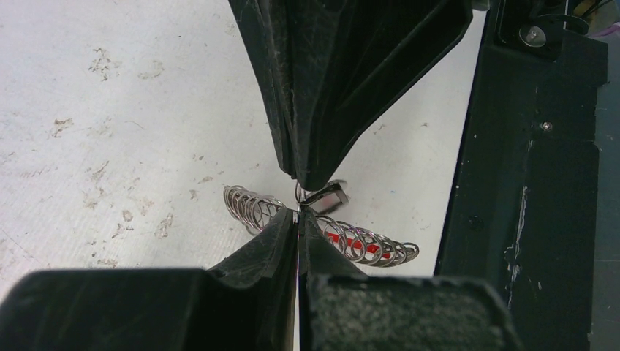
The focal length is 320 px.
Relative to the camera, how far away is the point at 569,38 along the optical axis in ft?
1.152

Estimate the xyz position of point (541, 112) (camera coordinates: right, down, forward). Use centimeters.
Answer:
(23.9, -6.9, 32.0)

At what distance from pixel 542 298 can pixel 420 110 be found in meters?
0.197

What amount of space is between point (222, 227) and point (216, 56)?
0.169 m

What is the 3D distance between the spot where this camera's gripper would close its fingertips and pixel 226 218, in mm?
134

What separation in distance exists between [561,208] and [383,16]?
307 mm

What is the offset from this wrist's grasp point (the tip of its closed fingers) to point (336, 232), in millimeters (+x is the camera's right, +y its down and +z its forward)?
(19, 9, 6)

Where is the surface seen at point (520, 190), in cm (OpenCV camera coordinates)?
(19.9, 1.0, 29.4)

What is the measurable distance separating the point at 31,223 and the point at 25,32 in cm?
19.0

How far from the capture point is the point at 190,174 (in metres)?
0.275

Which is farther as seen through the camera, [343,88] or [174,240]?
[174,240]

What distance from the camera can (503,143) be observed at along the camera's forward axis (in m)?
0.307

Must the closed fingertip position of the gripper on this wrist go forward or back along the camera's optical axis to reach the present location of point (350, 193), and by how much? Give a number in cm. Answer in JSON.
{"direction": "forward", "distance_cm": 13.2}

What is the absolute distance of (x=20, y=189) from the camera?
0.260 meters

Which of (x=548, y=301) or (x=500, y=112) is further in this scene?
(x=500, y=112)

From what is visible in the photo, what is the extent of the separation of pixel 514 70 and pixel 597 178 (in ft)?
0.437

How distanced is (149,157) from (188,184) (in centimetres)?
4.4

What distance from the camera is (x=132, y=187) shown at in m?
0.268

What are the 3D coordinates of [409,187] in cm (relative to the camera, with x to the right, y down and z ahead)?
(9.2, 0.7, 28.8)

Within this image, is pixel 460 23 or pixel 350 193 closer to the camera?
pixel 460 23

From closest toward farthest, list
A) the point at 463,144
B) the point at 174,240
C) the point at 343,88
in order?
the point at 343,88 → the point at 174,240 → the point at 463,144

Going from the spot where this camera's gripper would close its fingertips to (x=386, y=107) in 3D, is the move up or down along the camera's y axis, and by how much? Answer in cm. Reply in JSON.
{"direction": "up", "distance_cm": 4.3}

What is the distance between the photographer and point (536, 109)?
321 millimetres

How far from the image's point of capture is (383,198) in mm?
283

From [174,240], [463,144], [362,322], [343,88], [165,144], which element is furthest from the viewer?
[463,144]

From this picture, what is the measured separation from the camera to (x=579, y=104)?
32.6cm

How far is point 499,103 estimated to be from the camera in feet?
1.052
